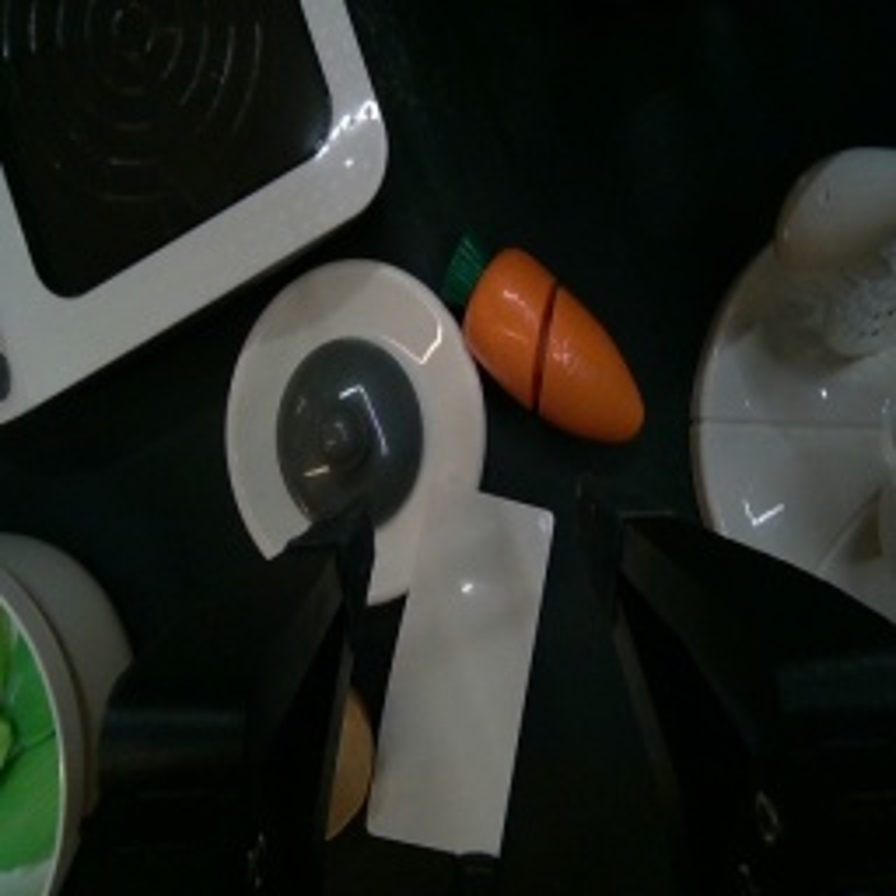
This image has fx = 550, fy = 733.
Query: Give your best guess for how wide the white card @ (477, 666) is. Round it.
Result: about 5 cm
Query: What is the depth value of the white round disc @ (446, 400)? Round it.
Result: about 21 cm
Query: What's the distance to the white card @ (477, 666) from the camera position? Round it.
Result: about 22 cm
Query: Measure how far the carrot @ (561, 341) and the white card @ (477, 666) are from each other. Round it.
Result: about 10 cm
